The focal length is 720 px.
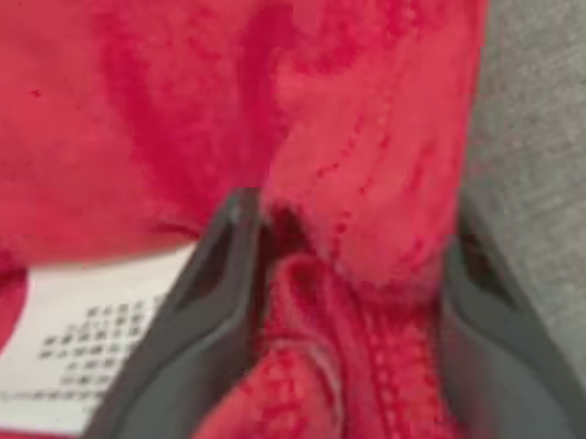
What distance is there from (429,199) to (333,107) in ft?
0.068

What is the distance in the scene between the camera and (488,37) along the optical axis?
101mm

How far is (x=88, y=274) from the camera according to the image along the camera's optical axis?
0.112m

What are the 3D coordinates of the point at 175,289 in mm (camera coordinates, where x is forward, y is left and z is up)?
(88, 14, -8)

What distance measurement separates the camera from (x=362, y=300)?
91 millimetres

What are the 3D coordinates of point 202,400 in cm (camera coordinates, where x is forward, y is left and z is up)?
(7.8, 0.9, -1.9)

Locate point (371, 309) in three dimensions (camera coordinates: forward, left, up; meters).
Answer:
(0.090, -0.010, -0.011)

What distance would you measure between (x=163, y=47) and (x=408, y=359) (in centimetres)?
6.0

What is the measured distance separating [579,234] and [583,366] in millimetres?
16

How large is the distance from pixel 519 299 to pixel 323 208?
2.6cm

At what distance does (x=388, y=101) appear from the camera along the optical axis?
98 millimetres

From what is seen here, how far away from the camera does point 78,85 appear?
116 millimetres

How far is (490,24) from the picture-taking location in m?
0.102

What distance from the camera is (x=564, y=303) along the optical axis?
85 mm

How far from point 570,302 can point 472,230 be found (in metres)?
0.014

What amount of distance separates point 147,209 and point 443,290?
0.048 m

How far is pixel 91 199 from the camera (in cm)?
11.2

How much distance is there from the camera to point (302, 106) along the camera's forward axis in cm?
10.4
